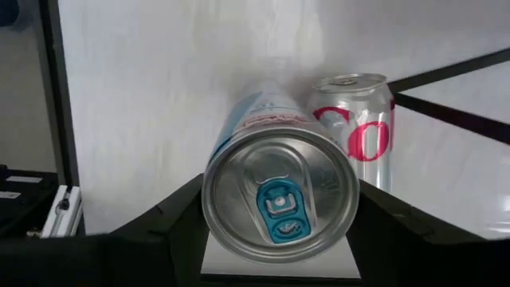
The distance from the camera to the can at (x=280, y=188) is 8.1 centimetres.
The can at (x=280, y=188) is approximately 5.1 centimetres in width.
